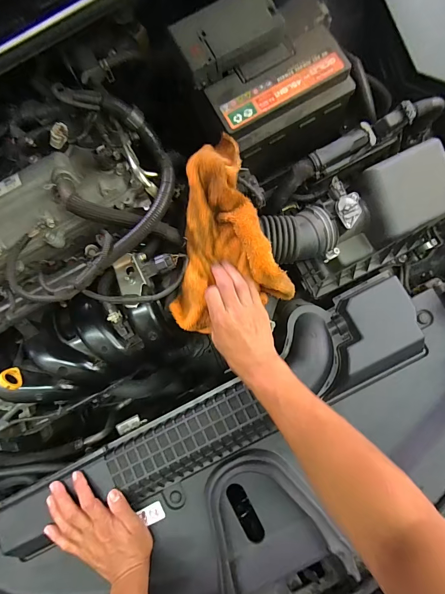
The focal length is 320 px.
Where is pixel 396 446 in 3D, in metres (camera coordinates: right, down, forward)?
(0.270, 0.232, 0.499)

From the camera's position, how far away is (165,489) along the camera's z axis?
51.6 centimetres

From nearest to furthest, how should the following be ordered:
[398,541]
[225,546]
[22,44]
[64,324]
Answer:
[398,541] → [22,44] → [225,546] → [64,324]

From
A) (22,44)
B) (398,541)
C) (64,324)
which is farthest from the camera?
(64,324)

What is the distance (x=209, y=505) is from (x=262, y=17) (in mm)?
702

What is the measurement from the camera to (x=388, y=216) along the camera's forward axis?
19.47 inches

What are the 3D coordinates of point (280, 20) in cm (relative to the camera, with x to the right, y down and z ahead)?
(7.9, -37.7, 44.1)

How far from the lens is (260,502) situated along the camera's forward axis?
18.93 inches

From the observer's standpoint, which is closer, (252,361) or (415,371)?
(252,361)

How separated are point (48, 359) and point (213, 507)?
0.348 metres

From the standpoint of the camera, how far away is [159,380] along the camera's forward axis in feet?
2.674

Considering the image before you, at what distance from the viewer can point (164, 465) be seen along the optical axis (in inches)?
19.21

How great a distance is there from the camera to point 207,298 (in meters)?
0.448

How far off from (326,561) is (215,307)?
0.427 m

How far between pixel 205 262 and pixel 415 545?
37.9cm

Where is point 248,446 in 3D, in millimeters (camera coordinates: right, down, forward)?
(41, 238, 514)

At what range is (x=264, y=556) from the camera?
465mm

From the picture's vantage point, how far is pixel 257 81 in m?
0.468

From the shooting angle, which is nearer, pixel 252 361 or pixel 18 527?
pixel 252 361

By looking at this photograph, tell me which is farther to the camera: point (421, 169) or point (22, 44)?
point (421, 169)

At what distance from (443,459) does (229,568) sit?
0.346m

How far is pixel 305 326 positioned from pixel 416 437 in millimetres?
231

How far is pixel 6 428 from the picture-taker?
0.582m
